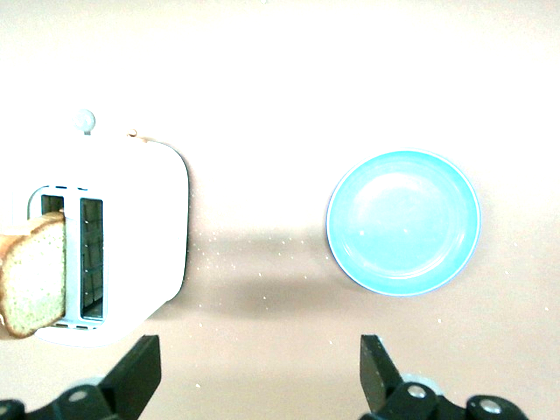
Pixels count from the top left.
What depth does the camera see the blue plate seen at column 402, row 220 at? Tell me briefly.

Roughly 46.6cm.

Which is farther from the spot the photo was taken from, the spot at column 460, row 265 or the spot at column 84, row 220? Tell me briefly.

My answer is the spot at column 460, row 265.

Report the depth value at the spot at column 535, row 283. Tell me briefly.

It's about 47.1cm away.

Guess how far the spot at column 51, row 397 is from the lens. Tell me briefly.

Looks like 55.4cm.

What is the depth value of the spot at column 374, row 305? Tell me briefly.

Roughly 49.3cm from the viewpoint.

